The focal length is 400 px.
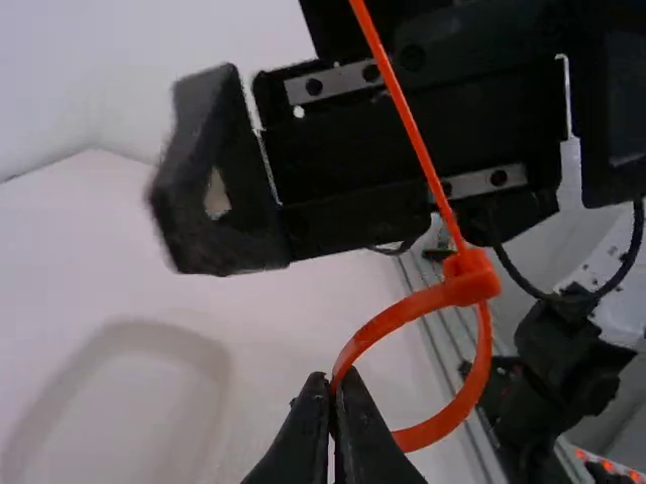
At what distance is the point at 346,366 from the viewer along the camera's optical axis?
0.088m

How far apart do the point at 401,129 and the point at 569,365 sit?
31.4cm

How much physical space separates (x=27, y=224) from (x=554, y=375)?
0.639m

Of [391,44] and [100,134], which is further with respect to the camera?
[100,134]

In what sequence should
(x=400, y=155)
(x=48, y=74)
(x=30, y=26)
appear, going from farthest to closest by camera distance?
(x=48, y=74)
(x=30, y=26)
(x=400, y=155)

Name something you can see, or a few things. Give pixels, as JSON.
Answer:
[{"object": "cable tie", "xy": [466, 277]}]

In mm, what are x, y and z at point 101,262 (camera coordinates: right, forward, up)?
(-292, 497, -21)

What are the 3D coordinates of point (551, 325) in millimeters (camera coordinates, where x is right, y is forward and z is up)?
(204, 364, -74)

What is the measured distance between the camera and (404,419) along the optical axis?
440 millimetres

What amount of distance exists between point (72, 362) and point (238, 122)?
31.0 cm

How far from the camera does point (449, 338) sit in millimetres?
581

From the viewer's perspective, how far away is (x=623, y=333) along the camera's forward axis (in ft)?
1.100

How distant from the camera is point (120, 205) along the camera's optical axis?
648mm

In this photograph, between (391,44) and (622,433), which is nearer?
(391,44)

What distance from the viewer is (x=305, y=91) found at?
0.138 metres

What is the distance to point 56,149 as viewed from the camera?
2.340ft

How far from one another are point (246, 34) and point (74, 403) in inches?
26.84

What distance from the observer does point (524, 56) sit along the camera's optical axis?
0.394 feet
